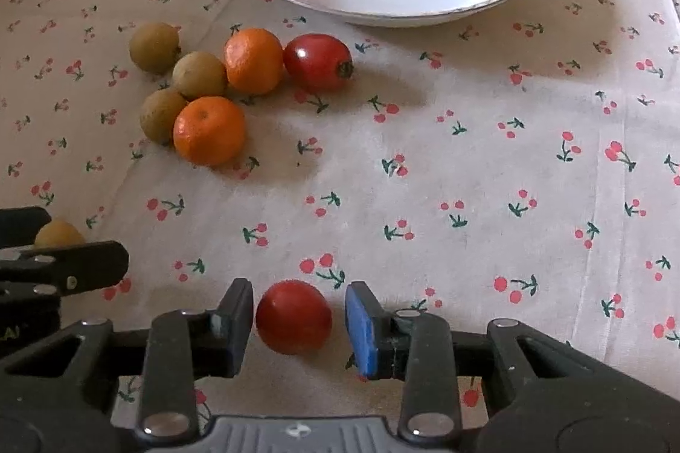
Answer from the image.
Can I get the width of the orange at x=211, y=125 (centimeters)? Digits only.
3.4
Find which of the cherry-print cloth at x=546, y=160 and the red tomato at x=295, y=319 lies farther from the camera.
cherry-print cloth
distance from the orange at x=211, y=125 to the cherry-print cloth at x=546, y=160 (centimeters)? Digits only.
15.8
Camera distance of the orange at x=211, y=125 (centimeters)? Digits only.
20.0
